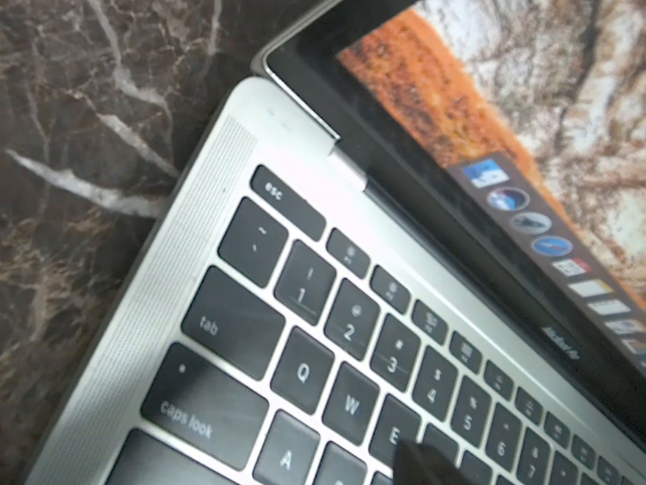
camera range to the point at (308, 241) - 14 cm
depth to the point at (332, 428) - 14 cm
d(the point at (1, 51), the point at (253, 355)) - 9 cm
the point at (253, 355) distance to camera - 13 cm
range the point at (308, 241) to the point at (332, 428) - 5 cm
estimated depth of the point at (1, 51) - 9 cm
